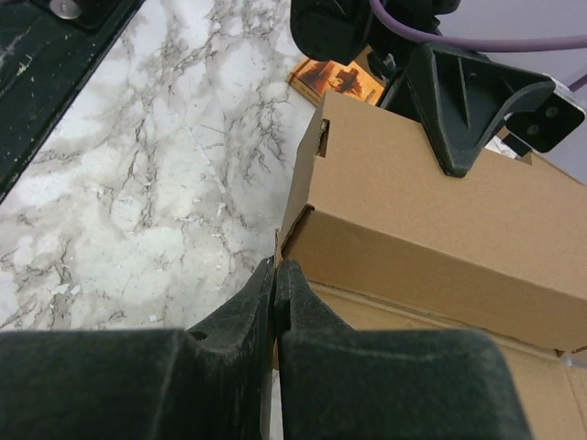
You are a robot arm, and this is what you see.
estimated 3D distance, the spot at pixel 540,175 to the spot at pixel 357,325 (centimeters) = 14.6
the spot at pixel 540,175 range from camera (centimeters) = 21.4
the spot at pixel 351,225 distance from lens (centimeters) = 14.9
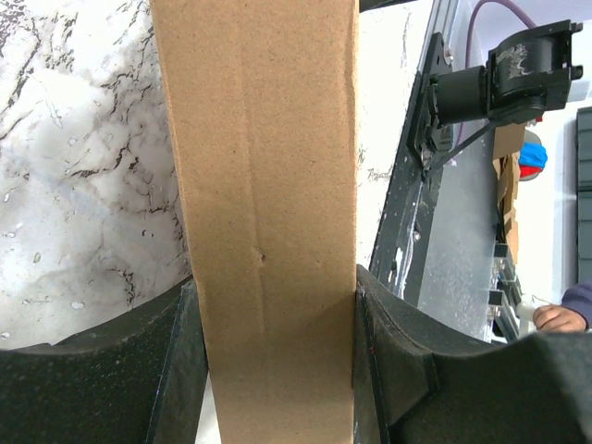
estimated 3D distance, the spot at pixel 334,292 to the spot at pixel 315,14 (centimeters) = 7.6
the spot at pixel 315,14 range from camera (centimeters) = 8.6
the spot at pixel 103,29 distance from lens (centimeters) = 15.0
